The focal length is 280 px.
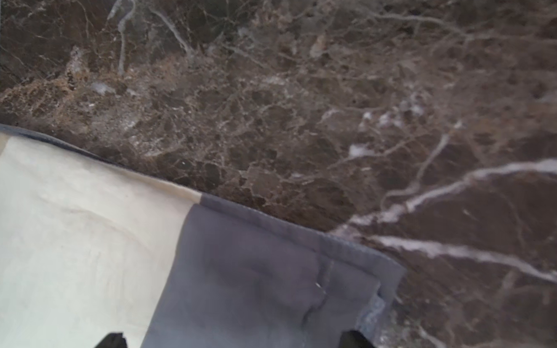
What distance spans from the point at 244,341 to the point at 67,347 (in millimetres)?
94

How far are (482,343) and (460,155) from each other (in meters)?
0.082

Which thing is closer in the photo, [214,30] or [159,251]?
[159,251]

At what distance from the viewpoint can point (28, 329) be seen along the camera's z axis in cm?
12.8

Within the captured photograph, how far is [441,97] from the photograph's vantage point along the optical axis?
15.7 centimetres

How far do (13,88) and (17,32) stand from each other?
0.118 feet

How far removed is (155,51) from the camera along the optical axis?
0.532ft

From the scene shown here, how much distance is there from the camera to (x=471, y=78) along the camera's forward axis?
0.518 ft

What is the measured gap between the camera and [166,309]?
134mm

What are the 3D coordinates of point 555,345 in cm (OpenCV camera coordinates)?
(12.0, 7.2, 14.6)

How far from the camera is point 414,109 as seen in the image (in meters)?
0.157

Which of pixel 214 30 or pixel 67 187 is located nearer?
pixel 67 187

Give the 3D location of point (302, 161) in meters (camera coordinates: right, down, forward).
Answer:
(0.011, -0.006, 0.155)

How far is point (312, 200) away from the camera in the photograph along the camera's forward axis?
0.153m

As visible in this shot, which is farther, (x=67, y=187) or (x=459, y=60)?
(x=459, y=60)

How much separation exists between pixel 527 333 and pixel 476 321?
2.0 cm

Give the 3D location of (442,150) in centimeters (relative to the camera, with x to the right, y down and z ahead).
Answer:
(7.7, -1.0, 15.5)

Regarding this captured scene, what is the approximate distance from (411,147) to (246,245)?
0.307 ft

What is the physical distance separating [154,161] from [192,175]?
0.025 m

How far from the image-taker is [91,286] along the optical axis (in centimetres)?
13.2

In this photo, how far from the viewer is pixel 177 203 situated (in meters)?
0.141
